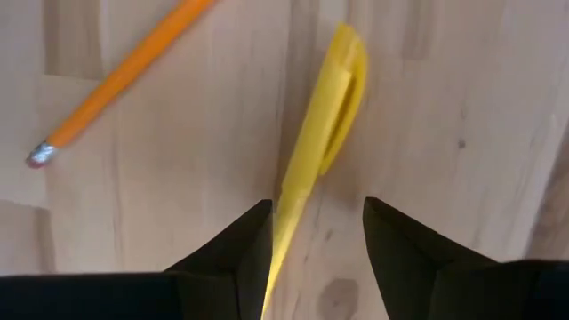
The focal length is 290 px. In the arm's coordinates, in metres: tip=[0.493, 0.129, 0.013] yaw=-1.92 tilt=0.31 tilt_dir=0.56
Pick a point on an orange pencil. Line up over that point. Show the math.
Orange pencil: at (116, 81)
Spot straight below the gripper: (320, 203)
Offset right in the picture ≈ -0.086 m
Offset up in the picture ≈ 0.049 m
Picture right, in the arm's axes = (cos(yaw), sin(yaw)) = (cos(-1.92), sin(-1.92)) = (-0.342, -0.940)
Picture up, in the arm's axes = (-sin(yaw), cos(yaw)) = (0.940, -0.342)
Move = offset right × picture right + offset up × picture up = -0.086 × (-0.342, -0.940) + 0.049 × (0.940, -0.342) = (0.075, 0.064) m
Goal = tip + move = (0.493, 0.129) + (0.075, 0.064) = (0.568, 0.193) m
Distance to move = √(0.075² + 0.064²) = 0.099 m
Lined up before moving (within 0.02 m)? 0.099 ≥ 0.02, so no
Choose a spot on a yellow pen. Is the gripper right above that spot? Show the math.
Yellow pen: at (320, 133)
Spot straight below the gripper: (320, 203)
Offset right in the picture ≈ 0.000 m
Offset up in the picture ≈ 0.029 m
Picture right, in the arm's axes = (cos(yaw), sin(yaw)) = (cos(-1.92), sin(-1.92)) = (-0.342, -0.940)
Picture up, in the arm's axes = (-sin(yaw), cos(yaw)) = (0.940, -0.342)
Move = offset right × picture right + offset up × picture up = 0.000 × (-0.342, -0.940) + 0.029 × (0.940, -0.342) = (0.027, -0.010) m
Goal = tip + move = (0.493, 0.129) + (0.027, -0.010) = (0.520, 0.119) m
Distance to move = √(0.027² + (-0.010)²) = 0.029 m
Lined up (within 0.02 m)? 0.029 ≥ 0.02, so no
